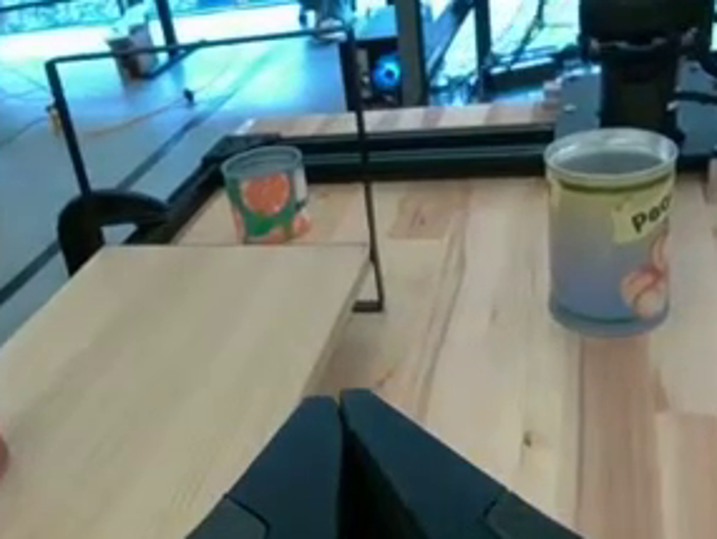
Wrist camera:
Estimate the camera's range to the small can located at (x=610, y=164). 0.453 metres
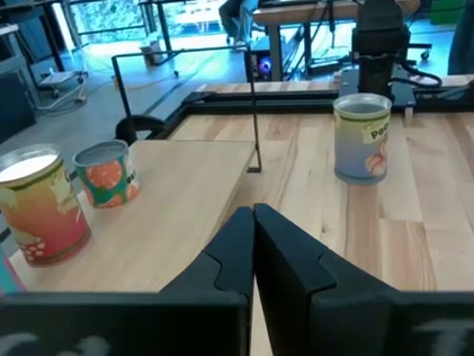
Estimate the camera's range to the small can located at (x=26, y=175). 0.319 metres
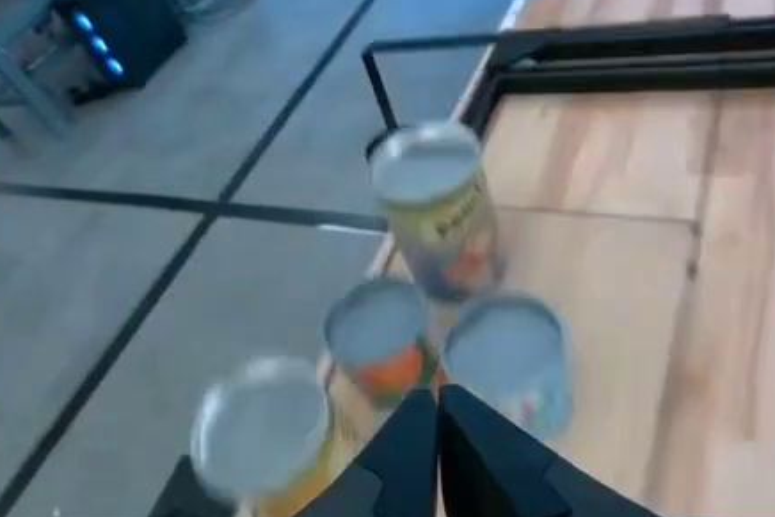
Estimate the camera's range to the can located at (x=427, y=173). 0.318 metres
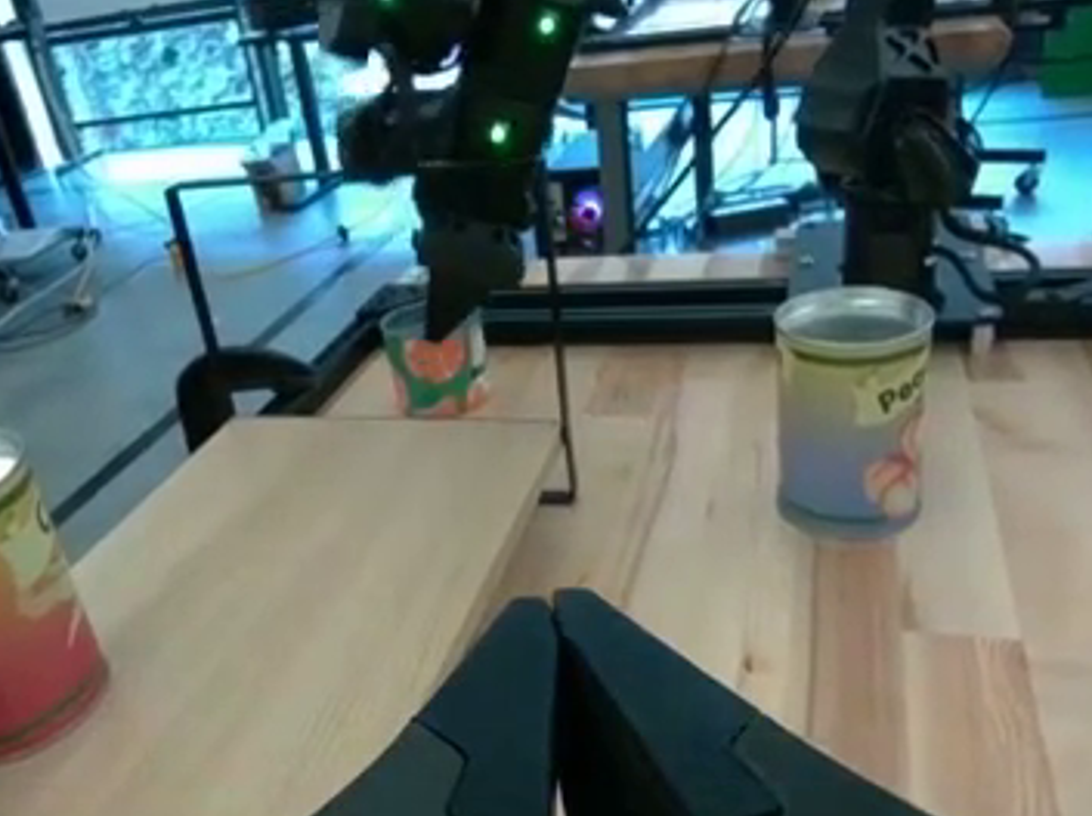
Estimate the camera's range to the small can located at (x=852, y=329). 0.458 metres
